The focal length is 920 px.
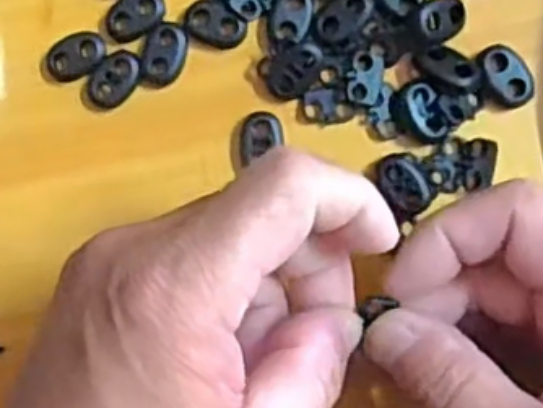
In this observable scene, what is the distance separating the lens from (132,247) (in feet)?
0.767

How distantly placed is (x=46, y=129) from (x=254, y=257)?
0.128m

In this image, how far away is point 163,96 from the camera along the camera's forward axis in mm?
321

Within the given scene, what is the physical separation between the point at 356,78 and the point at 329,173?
0.279 feet

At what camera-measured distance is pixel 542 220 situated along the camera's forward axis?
256 mm

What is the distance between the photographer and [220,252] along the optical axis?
0.733 feet

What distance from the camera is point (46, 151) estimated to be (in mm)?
322

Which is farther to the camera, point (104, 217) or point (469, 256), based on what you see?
point (104, 217)

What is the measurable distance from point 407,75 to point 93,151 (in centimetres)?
11.1

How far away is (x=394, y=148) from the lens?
1.054 feet

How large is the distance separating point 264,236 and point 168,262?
0.97 inches

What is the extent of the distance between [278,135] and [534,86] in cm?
8.5

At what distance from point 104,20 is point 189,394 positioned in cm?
15.3

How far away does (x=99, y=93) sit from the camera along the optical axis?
0.320 meters

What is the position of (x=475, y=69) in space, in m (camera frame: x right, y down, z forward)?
(0.065, -0.044, 0.311)

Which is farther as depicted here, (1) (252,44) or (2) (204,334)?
(1) (252,44)

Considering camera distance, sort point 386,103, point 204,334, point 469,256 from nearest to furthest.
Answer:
point 204,334 < point 469,256 < point 386,103

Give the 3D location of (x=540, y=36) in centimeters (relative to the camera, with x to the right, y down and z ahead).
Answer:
(8.8, -5.5, 32.1)

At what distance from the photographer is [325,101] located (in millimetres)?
321

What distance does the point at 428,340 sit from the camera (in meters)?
0.271

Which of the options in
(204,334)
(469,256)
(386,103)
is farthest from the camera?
(386,103)

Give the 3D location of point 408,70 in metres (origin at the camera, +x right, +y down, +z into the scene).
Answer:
(0.046, -0.045, 0.322)

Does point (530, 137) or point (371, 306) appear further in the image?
point (530, 137)
